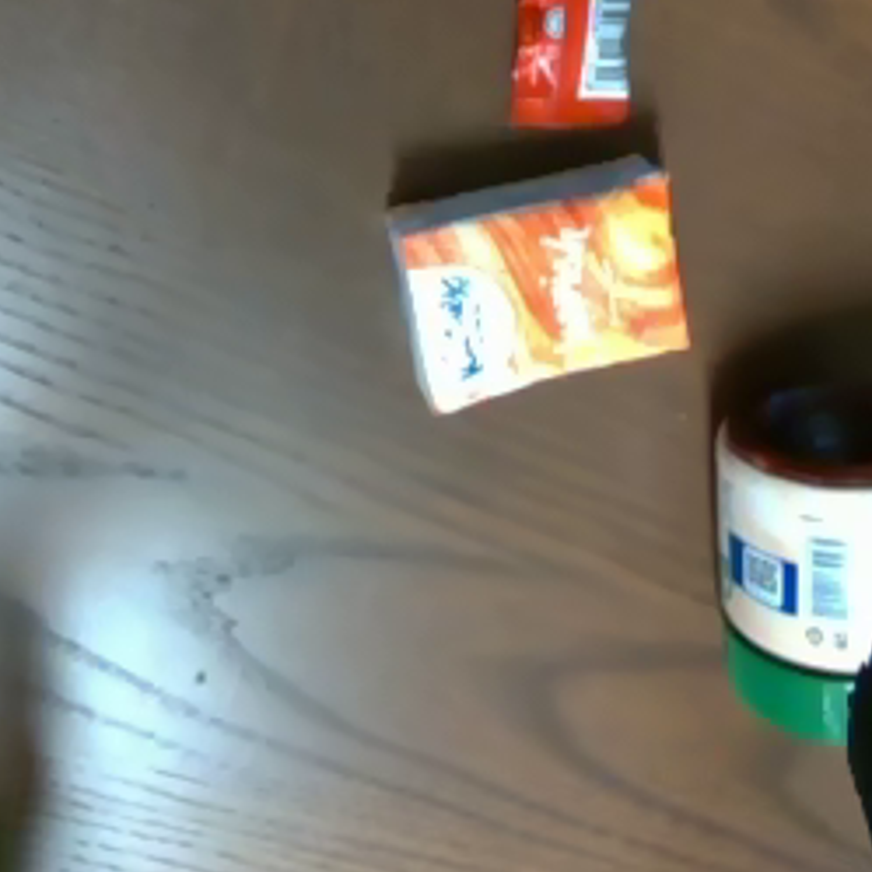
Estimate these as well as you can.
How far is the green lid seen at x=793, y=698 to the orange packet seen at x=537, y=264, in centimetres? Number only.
14.7
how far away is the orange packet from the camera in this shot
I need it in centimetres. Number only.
29.3
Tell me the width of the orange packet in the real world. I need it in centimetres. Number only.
7.2
